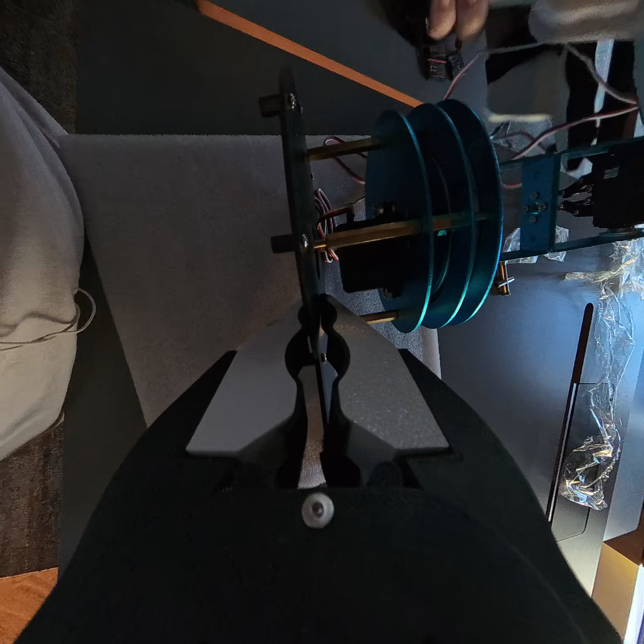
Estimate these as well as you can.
<question>Let me know the depth of the spot at pixel (328, 638). Tell me briefly.</question>
<answer>Roughly 37 mm.</answer>
<question>Do you think the spot at pixel (315, 134) or the spot at pixel (22, 124) is closer to the camera? Tell me briefly.</question>
<answer>The spot at pixel (22, 124) is nearer.</answer>
<question>The spot at pixel (161, 382) — depth? Tell me briefly.</question>
<answer>The spot at pixel (161, 382) sits about 209 mm away.</answer>
<question>Determine whether the spot at pixel (273, 138) or the spot at pixel (636, 191) is closer to the camera. Tell me briefly.</question>
<answer>That would be the spot at pixel (636, 191).</answer>
<question>Compute the depth of the spot at pixel (405, 296) in camera coordinates. Tell me briefly.</question>
<answer>142 mm from the camera.</answer>
<question>Now find how far the spot at pixel (405, 296) is from the spot at pixel (273, 138). Tell me briefly.</question>
<answer>The distance is about 173 mm.</answer>
